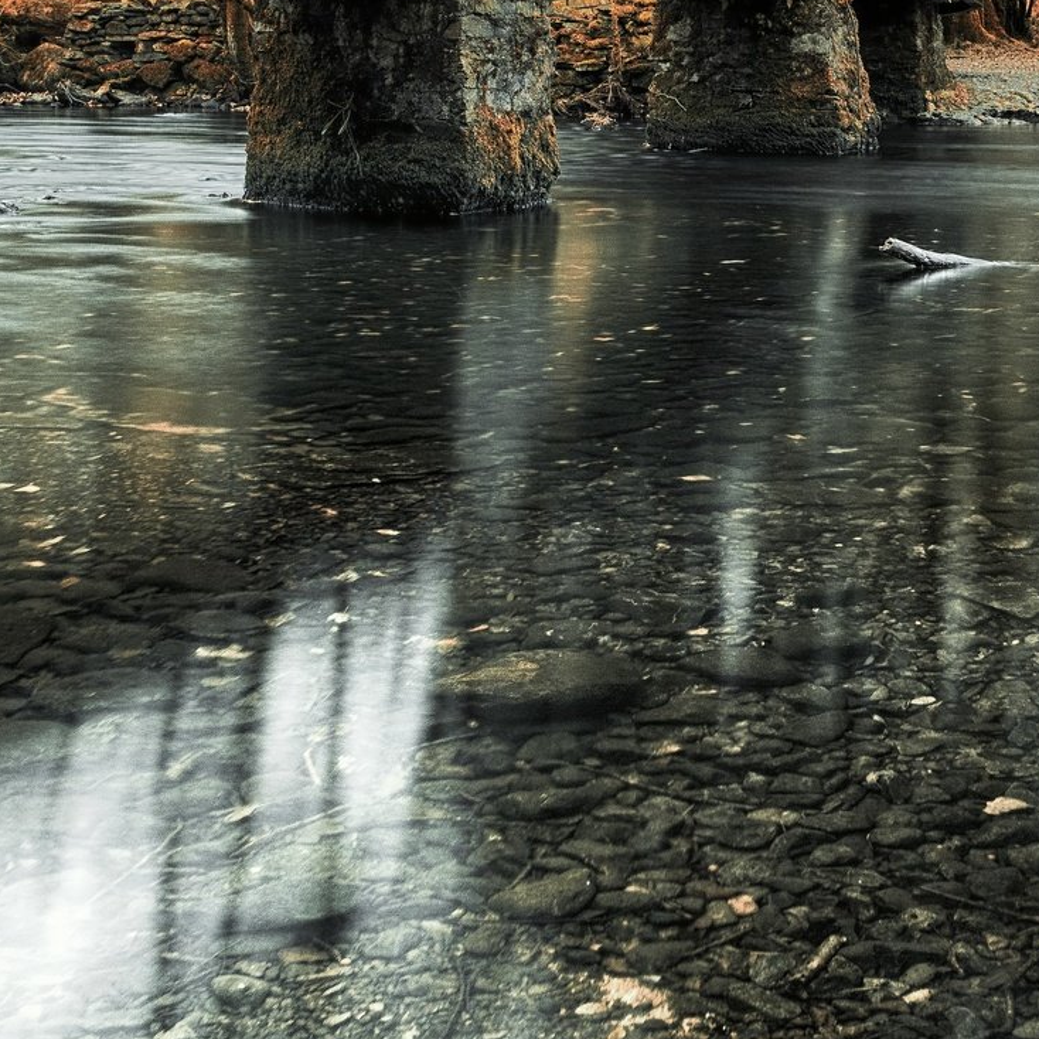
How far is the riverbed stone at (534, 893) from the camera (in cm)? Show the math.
Opposite edges: (488, 907), (593, 882)
Physical size: about 20.4 cm
Apparent size = sqrt((593 - 488)^2 + (907 - 882)^2) = 108 px
Focal length: about 2080 px
Distance = focal length * physical size / apparent size = 2080 * 20.4 / 108 = 392.9 cm
